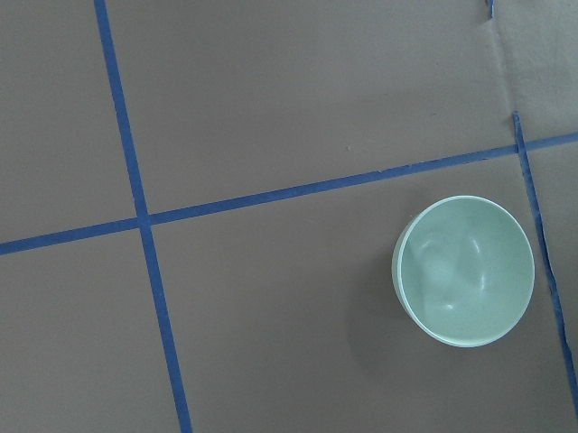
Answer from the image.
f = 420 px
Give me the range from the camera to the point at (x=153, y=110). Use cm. 39.0
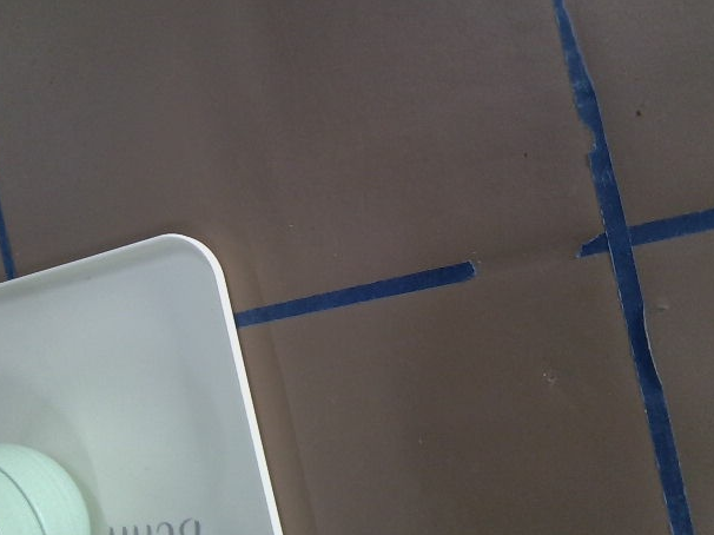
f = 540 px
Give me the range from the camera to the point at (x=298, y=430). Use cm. 33.1
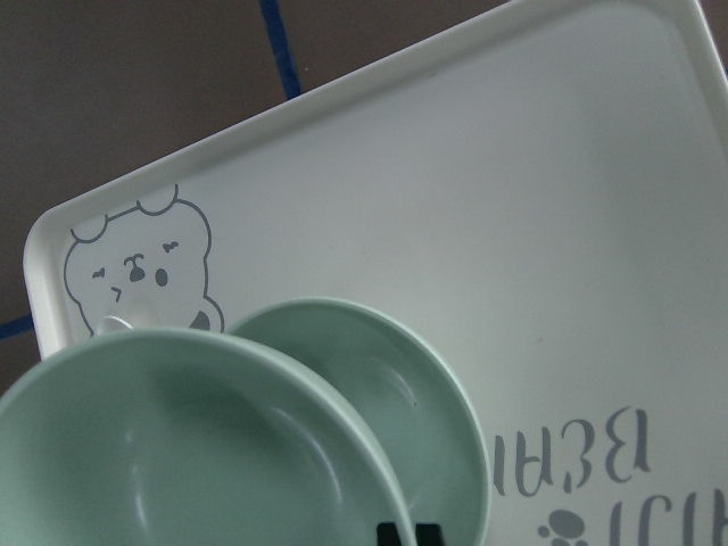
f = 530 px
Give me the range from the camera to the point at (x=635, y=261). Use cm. 21.9
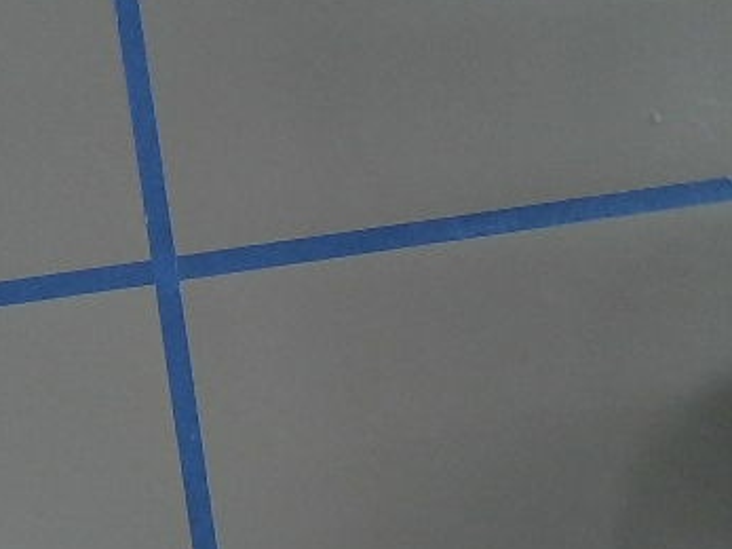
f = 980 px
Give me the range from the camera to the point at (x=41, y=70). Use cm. 39.0
